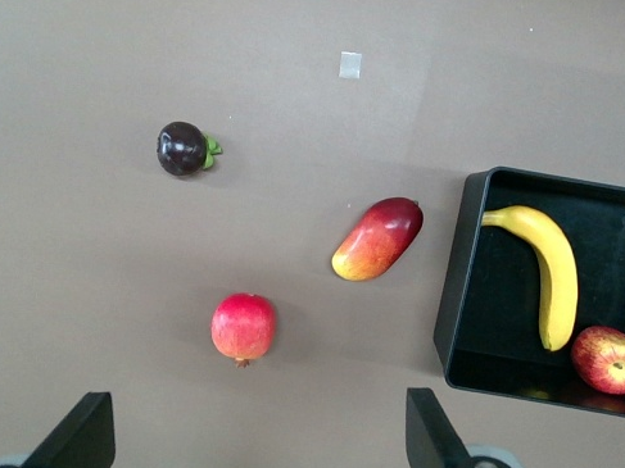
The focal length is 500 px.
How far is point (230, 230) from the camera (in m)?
0.619
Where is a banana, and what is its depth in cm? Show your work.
Pixel: (525, 221)
Endpoints: (512, 207), (573, 327)
Size in the image = sqrt((573 - 512)^2 + (327 - 207)^2) = 135 px
Actual size ≈ 16.0 cm
Depth = focal length * actual size / size in the image = 500 * 16.0 / 135 = 59.3 cm
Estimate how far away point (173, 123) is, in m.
0.570
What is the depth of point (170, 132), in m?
0.561
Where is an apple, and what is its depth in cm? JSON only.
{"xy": [607, 358], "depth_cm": 55.7}
